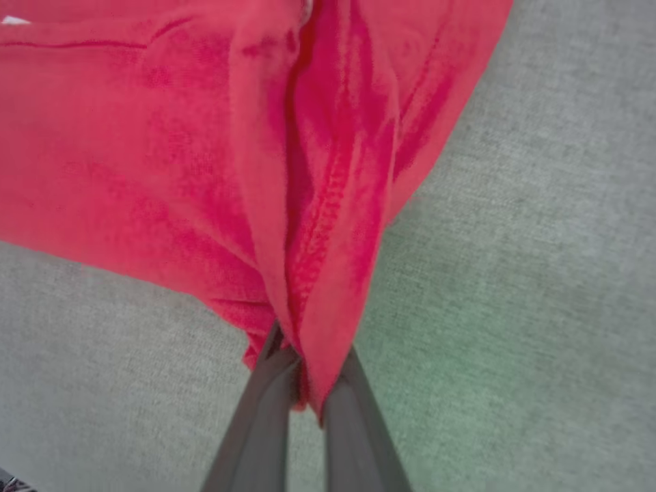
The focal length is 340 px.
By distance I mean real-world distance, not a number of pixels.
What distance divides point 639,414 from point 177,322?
0.16 m

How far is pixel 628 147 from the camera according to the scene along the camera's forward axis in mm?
111

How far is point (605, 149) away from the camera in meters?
0.11

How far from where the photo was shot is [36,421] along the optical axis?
0.15 m

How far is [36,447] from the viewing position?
153 mm

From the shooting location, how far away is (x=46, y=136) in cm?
12.0

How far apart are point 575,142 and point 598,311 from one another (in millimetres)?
54

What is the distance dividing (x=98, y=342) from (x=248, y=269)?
3.18 inches

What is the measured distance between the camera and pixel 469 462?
12.1 centimetres

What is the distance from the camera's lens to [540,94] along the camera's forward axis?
0.11 meters

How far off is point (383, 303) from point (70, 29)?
0.15m

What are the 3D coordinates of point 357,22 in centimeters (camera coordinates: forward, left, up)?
(10.1, -0.9, 6.6)

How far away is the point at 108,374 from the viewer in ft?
0.45

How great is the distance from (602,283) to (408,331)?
0.06 metres

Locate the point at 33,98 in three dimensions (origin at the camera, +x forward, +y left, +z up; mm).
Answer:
(118, 112, 56)

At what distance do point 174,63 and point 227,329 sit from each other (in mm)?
98

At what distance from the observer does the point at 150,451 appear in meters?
0.14

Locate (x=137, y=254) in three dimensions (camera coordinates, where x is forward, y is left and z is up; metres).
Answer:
(0.120, 0.070, -0.003)
